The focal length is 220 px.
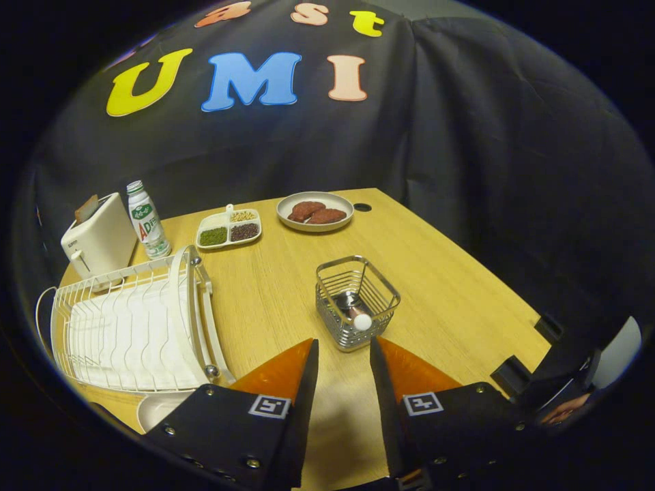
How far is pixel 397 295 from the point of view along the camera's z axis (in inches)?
9.02

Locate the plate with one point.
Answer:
(158, 408)

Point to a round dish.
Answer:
(315,211)

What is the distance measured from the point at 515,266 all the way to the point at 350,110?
94.9cm

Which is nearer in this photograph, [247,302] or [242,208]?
[247,302]

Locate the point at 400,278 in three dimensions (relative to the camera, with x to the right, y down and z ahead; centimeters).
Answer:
(13.0, 6.8, 38.2)

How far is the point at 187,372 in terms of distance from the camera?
0.20 metres

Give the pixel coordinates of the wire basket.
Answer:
(357, 301)

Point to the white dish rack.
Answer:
(131, 327)

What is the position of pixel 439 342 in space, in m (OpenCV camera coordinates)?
(0.157, 0.159, 0.262)

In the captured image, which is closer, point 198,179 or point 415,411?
point 415,411

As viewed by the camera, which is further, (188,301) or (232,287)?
(232,287)

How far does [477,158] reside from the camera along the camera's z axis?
0.66 meters

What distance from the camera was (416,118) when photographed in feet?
2.65

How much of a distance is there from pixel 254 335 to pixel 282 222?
1.106 feet

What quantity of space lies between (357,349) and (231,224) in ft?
1.38

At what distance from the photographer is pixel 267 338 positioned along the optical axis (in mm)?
274

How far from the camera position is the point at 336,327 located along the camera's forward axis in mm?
255

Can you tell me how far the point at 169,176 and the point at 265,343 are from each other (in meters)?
0.69

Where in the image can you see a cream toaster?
[100,240]

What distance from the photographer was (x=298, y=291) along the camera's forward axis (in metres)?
0.35

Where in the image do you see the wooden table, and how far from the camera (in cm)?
[448,286], 35.9 cm

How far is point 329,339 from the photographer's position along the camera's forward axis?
27.6 cm
